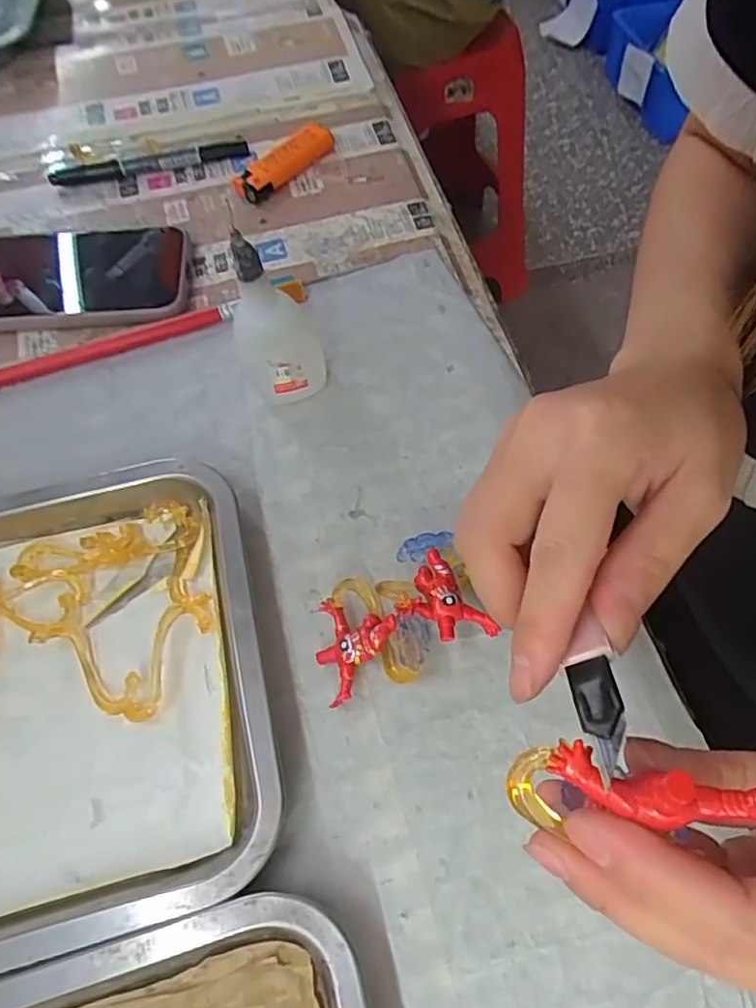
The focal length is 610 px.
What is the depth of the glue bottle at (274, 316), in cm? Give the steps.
Opposite edges: (229, 211), (320, 392)
Real size ≈ 10.6 cm
Apparent size = √((320 − 229)² + (392 − 211)²) = 203 px
Distance = focal length × real size / apparent size = 610 × 10.6 / 203 = 31.9 cm
